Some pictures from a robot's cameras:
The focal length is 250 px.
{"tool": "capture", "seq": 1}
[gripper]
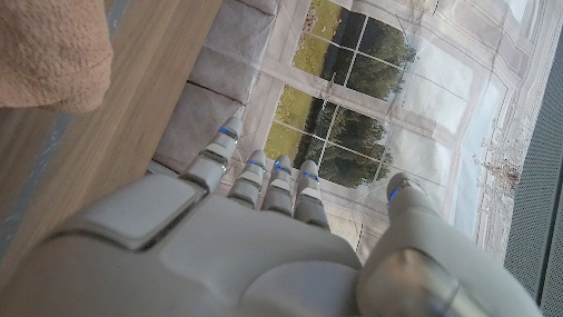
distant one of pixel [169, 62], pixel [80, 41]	pixel [169, 62]
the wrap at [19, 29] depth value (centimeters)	11.4
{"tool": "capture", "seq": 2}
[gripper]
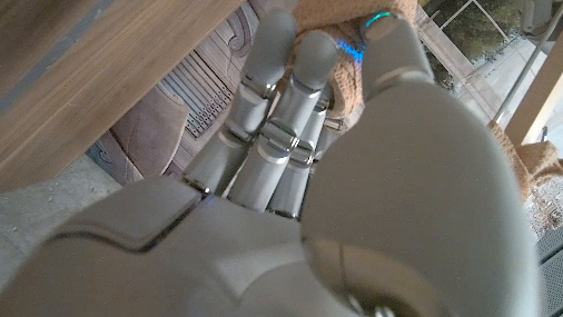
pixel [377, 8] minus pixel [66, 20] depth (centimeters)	-18.1
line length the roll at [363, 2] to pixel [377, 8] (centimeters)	0.7
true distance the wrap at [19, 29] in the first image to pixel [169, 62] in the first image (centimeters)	28.5
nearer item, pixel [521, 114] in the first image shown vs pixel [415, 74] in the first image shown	pixel [415, 74] in the first image shown
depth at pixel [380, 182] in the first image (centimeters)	54.0
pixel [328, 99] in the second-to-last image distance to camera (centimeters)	53.9
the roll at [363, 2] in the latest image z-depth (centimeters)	9.7
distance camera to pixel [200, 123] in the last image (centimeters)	59.6
